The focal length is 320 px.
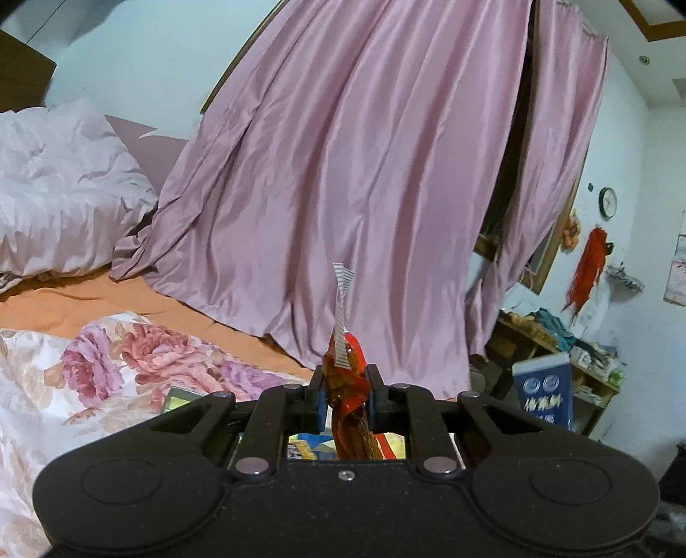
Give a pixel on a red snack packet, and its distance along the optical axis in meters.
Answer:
(350, 386), 0.127 meters

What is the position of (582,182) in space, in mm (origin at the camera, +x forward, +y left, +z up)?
(1433, -1395, 672)

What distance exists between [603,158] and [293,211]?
2.014 meters

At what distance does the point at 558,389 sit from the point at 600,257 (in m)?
1.931

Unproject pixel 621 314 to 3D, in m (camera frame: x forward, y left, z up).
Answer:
(1.620, -1.919, -0.128)

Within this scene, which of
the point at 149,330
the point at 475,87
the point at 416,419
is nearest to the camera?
the point at 416,419

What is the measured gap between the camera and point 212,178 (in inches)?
32.41

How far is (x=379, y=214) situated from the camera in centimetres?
95.7

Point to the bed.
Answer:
(64, 386)

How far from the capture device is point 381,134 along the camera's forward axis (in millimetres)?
905

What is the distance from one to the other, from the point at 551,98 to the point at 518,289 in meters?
1.015

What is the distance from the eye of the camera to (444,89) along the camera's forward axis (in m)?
0.933

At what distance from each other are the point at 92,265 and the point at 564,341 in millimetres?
1800

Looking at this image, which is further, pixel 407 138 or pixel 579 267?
pixel 579 267

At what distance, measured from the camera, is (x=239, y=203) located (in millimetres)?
850

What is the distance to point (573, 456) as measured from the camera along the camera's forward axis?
0.051 meters

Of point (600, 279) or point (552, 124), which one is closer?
point (552, 124)

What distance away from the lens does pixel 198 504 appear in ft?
0.147

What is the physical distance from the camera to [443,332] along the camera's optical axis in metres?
1.047
